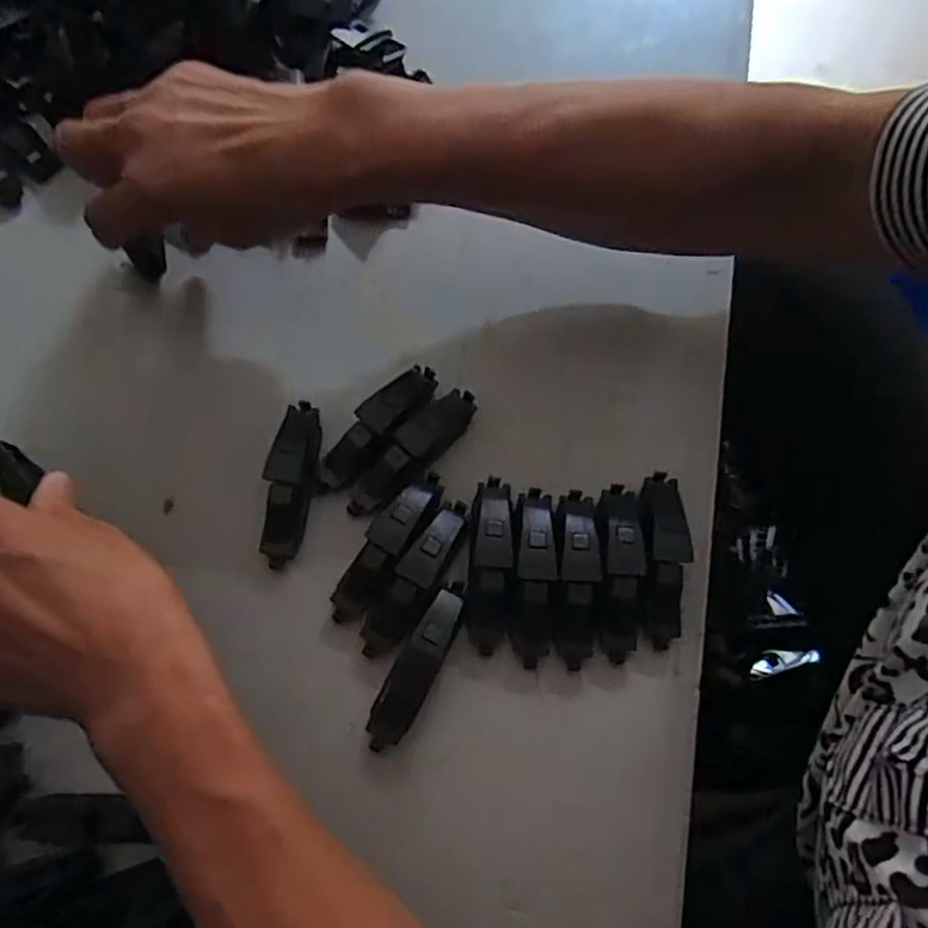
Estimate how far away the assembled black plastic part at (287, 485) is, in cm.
33.1
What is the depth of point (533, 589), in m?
0.309
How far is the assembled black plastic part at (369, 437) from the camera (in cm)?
33.7
